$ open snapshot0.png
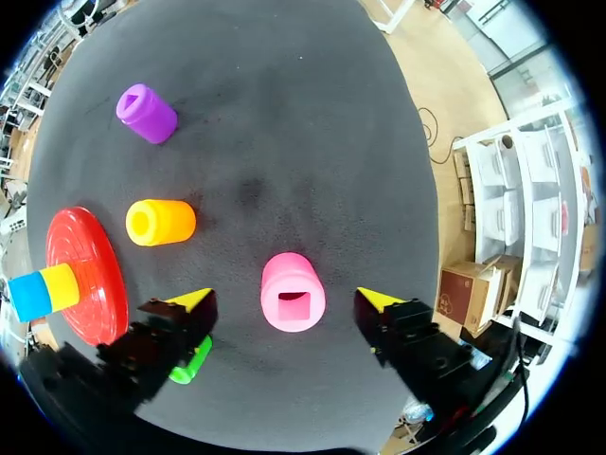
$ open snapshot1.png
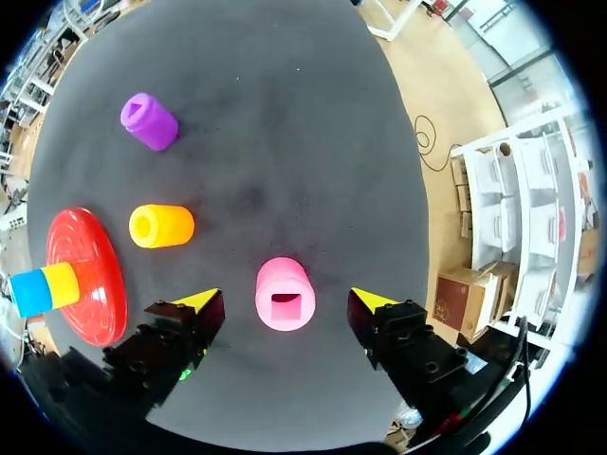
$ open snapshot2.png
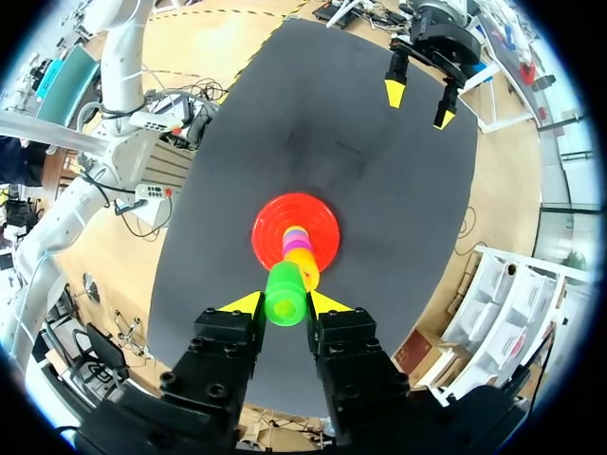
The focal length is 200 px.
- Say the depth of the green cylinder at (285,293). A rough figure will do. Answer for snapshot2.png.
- Approximately 10 cm.
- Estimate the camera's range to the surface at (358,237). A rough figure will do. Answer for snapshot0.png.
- Approximately 15 cm.
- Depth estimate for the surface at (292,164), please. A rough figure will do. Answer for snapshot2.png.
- Approximately 39 cm.
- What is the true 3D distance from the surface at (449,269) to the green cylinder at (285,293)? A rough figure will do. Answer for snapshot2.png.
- Approximately 160 cm.
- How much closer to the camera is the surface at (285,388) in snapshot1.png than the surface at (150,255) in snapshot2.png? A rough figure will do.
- 105 cm.
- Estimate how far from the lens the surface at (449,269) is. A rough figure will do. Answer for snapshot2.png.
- Approximately 113 cm.
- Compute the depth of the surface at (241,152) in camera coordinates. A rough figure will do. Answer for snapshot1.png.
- Approximately 16 cm.
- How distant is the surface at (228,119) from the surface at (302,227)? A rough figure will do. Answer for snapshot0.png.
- Approximately 11 cm.
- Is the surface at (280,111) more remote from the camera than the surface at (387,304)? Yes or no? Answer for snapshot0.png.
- Yes.
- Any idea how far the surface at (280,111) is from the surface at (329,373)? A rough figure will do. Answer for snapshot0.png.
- Approximately 25 cm.
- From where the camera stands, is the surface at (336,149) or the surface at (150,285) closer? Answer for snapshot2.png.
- The surface at (336,149).
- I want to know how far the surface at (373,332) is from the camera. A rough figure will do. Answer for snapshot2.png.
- Approximately 8 cm.
